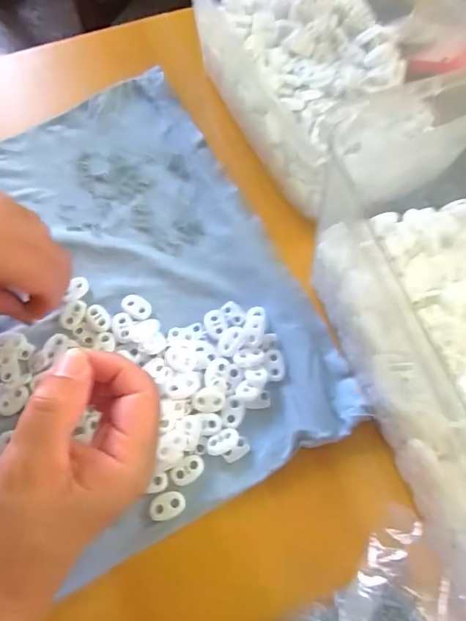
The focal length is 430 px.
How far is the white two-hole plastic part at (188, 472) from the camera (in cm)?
28.0
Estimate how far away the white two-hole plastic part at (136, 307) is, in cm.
31.6
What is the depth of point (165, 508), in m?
0.27
